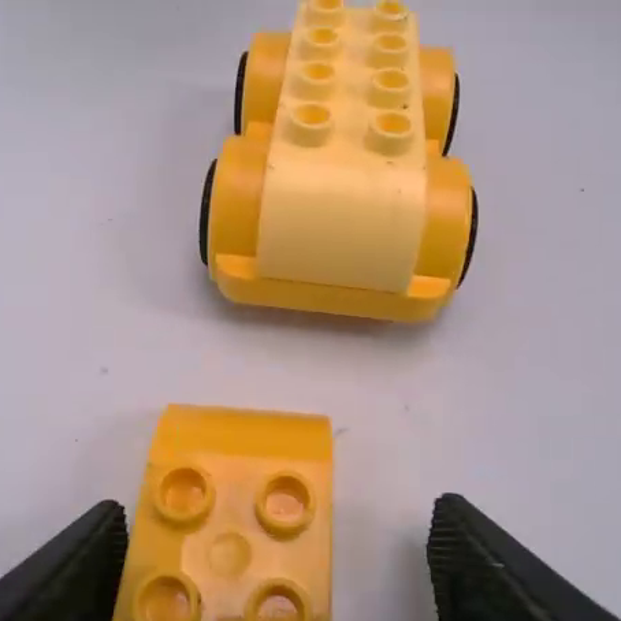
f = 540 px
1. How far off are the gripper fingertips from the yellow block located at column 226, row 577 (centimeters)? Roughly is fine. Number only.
2
